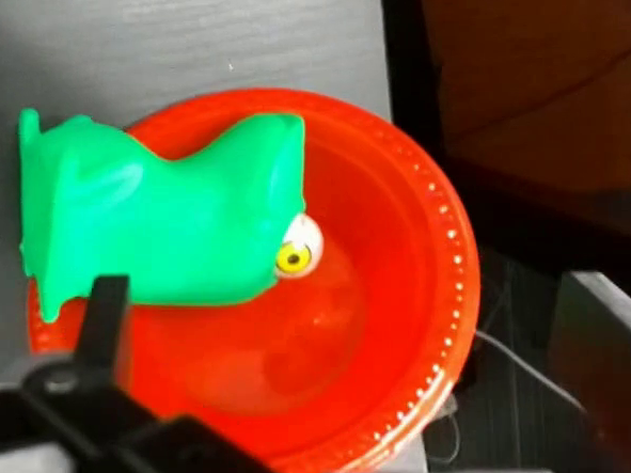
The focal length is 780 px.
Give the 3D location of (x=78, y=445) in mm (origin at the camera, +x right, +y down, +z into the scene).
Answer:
(-30, 27, 98)

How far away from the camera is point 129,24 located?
33.2 centimetres

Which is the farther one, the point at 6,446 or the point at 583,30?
the point at 583,30

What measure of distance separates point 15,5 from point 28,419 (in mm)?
255

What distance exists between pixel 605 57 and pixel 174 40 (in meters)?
1.066

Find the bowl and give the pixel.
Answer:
[383, 309]

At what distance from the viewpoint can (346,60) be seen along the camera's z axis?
0.373 metres

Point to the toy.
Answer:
(164, 216)

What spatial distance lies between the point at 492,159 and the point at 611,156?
0.200m

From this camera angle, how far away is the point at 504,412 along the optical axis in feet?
4.603

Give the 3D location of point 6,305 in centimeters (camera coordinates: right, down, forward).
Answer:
(-14.1, 3.2, 34.3)

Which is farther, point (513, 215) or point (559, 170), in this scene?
point (559, 170)

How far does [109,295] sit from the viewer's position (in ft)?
0.457

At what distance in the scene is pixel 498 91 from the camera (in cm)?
121.8

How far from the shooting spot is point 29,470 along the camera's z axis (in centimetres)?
10.9

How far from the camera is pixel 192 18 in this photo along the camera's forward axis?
0.341 meters

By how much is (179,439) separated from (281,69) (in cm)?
28.7

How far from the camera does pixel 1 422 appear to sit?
108mm

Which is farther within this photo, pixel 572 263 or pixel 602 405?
pixel 572 263
